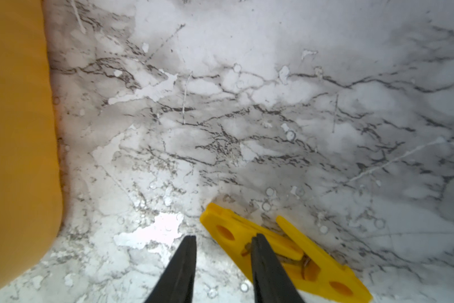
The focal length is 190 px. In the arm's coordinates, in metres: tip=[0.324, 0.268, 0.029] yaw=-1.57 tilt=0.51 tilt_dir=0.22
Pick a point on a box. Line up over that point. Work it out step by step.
Box: at (4, 122)
Where the gripper would land: (227, 238)
Offset right in the picture: about -0.104 m
Offset up in the picture: about 0.057 m
Picture right, in the arm's axes = (cos(yaw), sin(yaw)) = (cos(-1.57), sin(-1.57)) = (0.001, -1.000)
Picture up, in the arm's axes = (-sin(yaw), cos(yaw)) = (1.000, 0.001)
Move = offset right * picture right + offset up * picture up = -0.104 * (0.001, -1.000) + 0.057 * (1.000, 0.001) = (0.057, 0.104) m
Target = tip + move = (0.324, 0.268) + (0.057, 0.104) = (0.381, 0.372) m
Length of the move = sqrt(0.057^2 + 0.104^2) = 0.119 m
Lined up to begin with (within 0.02 m)? 0.119 >= 0.02, so no
